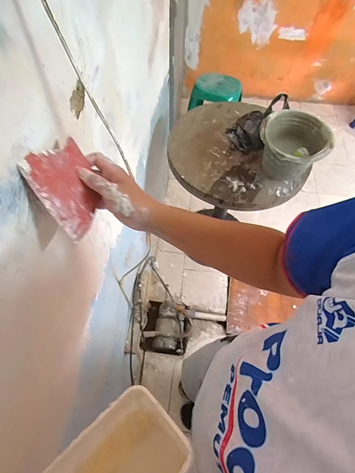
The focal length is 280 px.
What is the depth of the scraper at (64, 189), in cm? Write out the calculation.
Opposite edges: (29, 153), (86, 234)
Actual size: about 13.9 cm
Apparent size = sqrt((86 - 29)^2 + (234 - 153)^2) = 99 px
Distance from the camera = focal length * actual size / apparent size = 280 * 13.9 / 99 = 39.3 cm
